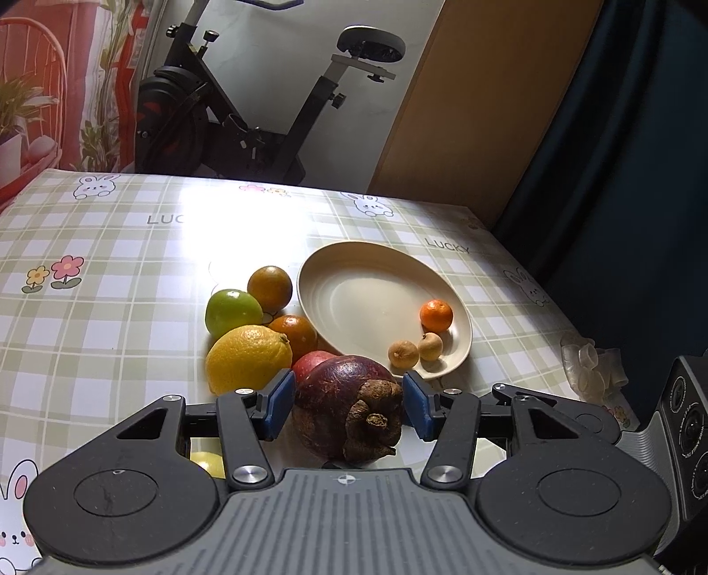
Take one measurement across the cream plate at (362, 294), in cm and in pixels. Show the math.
Real size ≈ 19.4 cm
Edge pixels: (299, 271), (470, 345)
Size in the image = √((470 - 299)² + (345 - 271)²) = 186 px
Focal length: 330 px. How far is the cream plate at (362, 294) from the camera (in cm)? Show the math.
Distance = focal length · real size / size in the image = 330 · 19.4 / 186 = 34.4 cm
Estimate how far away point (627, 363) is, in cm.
39.9
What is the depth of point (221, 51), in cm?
101.8
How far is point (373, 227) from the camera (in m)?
0.497
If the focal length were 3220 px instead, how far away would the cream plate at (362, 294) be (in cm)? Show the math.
Distance = focal length · real size / size in the image = 3220 · 19.4 / 186 = 335.8 cm
